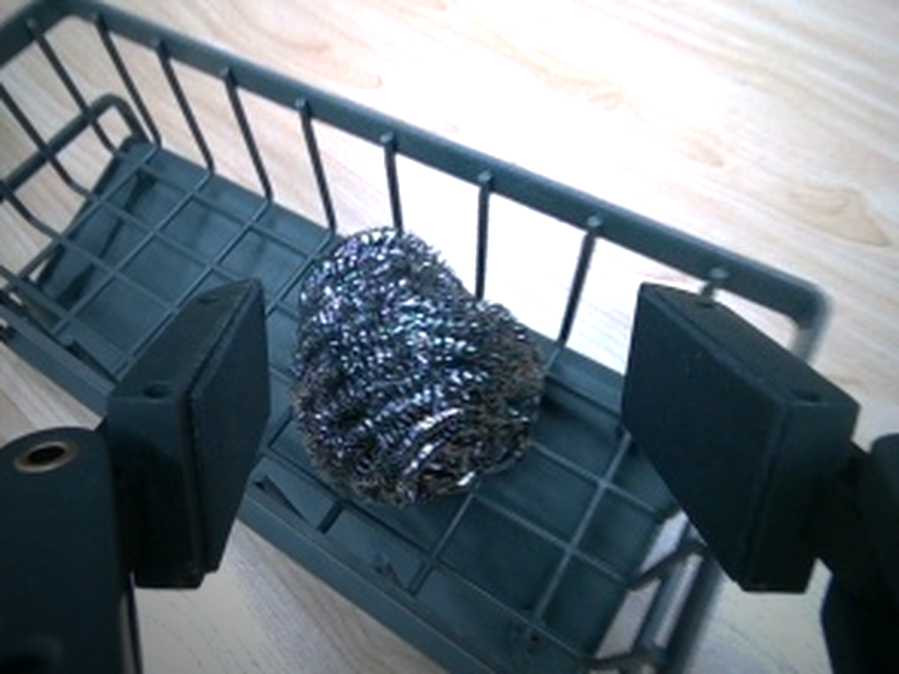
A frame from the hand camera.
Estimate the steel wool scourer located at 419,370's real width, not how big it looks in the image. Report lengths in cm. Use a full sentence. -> A gripper closing on the steel wool scourer located at 419,370 needs an opening of about 6.0 centimetres.
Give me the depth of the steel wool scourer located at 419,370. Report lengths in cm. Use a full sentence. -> In camera coordinates, the steel wool scourer located at 419,370 has a depth of 13.4 centimetres.
